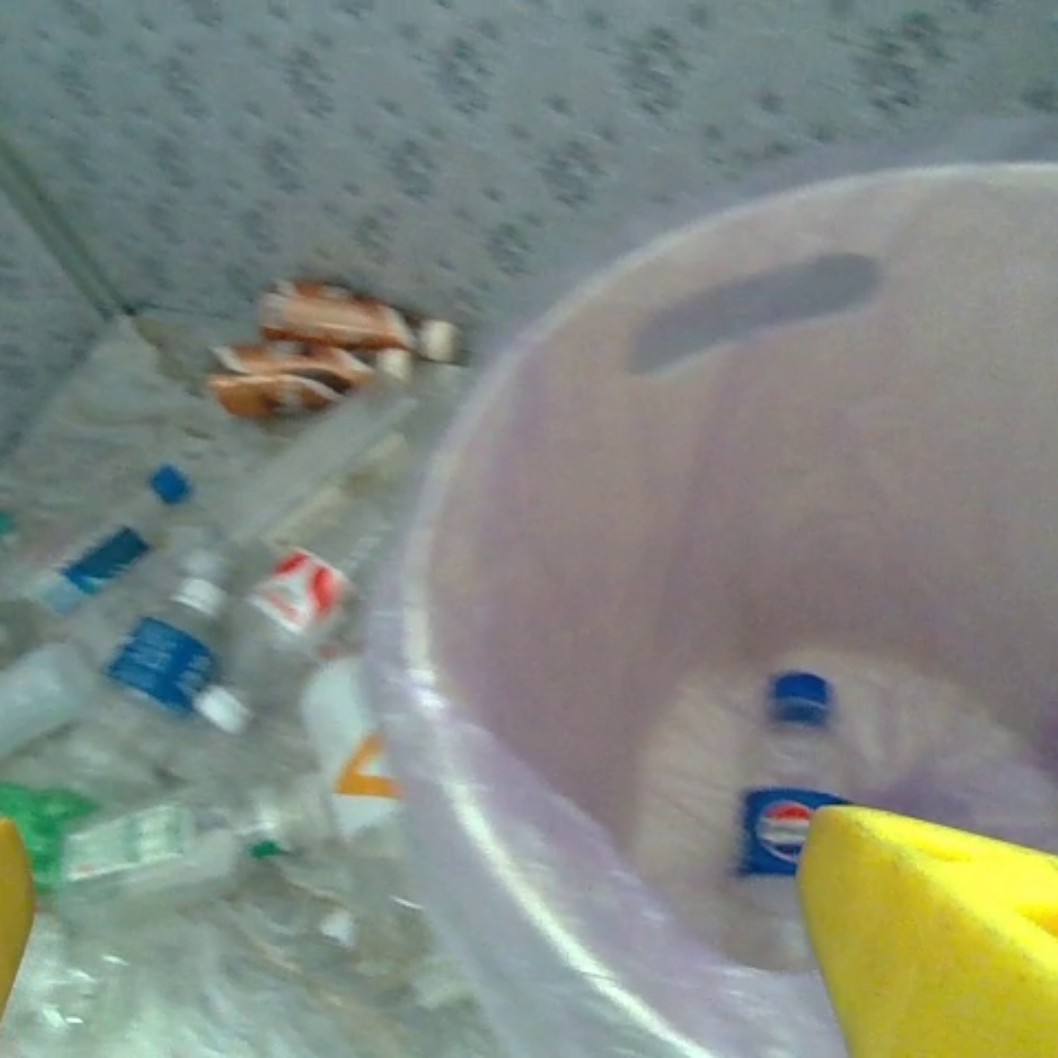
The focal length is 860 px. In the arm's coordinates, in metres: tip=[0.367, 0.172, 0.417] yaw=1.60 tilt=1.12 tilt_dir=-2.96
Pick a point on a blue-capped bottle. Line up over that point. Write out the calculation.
Blue-capped bottle: at (779, 823)
Going straight down, the gripper lands at: (568, 1001)
Gap right in the picture ~ 0.070 m
Gap up in the picture ~ 0.101 m
Picture right, in the arm's axes = (cos(yaw), sin(yaw)) = (cos(1.60), sin(1.60)) = (-0.029, 1.000)
Picture up, in the arm's axes = (-sin(yaw), cos(yaw)) = (-1.000, -0.029)
Move = gap right * picture right + gap up * picture up = 0.070 * (-0.029, 1.000) + 0.101 * (-1.000, -0.029) = (-0.103, 0.067) m
Goal = tip + move = (0.367, 0.172) + (-0.103, 0.067) = (0.264, 0.239) m
Distance to move = sqrt((-0.103)**2 + 0.067**2) = 0.123 m
Lined up before the move (within 0.02 m)? 0.123 >= 0.02, so no
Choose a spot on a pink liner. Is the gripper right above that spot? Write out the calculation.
Pink liner: at (580, 554)
Going straight down, the gripper lands at: (568, 1001)
Gap right in the picture ~ 0.012 m
Gap up in the picture ~ 0.164 m
Picture right, in the arm's axes = (cos(yaw), sin(yaw)) = (cos(1.60), sin(1.60)) = (-0.029, 1.000)
Picture up, in the arm's axes = (-sin(yaw), cos(yaw)) = (-1.000, -0.029)
Move = gap right * picture right + gap up * picture up = 0.012 * (-0.029, 1.000) + 0.164 * (-1.000, -0.029) = (-0.164, 0.007) m
Goal = tip + move = (0.367, 0.172) + (-0.164, 0.007) = (0.203, 0.179) m
Distance to move = sqrt((-0.164)**2 + 0.007**2) = 0.164 m
Lined up (within 0.02 m)? 0.164 >= 0.02, so no
